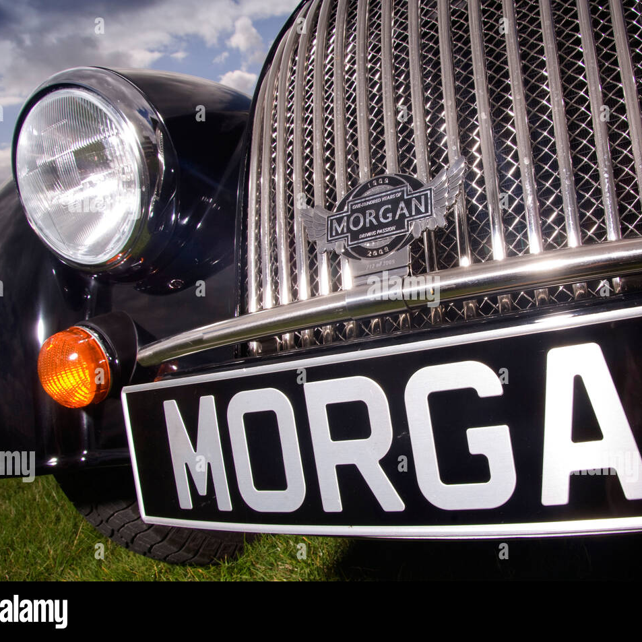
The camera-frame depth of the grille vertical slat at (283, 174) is 0.70m.
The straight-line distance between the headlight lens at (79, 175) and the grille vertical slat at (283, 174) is 0.19m.
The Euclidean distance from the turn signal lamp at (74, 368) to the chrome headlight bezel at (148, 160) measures 0.21m.
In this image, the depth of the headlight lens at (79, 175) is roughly 0.67m.
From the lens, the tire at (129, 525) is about 0.79m away.
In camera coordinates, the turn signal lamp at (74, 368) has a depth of 0.66m.
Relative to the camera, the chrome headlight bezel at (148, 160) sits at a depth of 0.68m.
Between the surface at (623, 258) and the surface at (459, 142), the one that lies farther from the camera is the surface at (459, 142).
